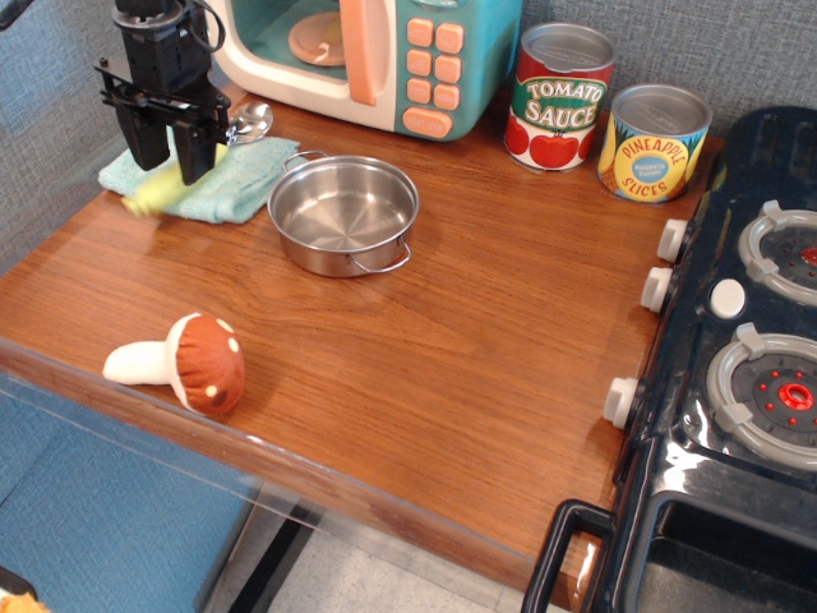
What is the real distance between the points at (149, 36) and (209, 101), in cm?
4.9
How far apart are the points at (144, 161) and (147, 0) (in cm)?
12.0
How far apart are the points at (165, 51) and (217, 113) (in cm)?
4.6
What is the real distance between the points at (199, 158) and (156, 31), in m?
0.085
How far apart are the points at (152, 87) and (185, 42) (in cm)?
3.5
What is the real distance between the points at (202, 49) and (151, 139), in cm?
7.6
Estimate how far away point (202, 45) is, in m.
0.496
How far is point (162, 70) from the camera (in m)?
0.473
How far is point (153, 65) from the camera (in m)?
0.472
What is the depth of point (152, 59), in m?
0.469
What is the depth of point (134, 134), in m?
0.516
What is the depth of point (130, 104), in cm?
50.8
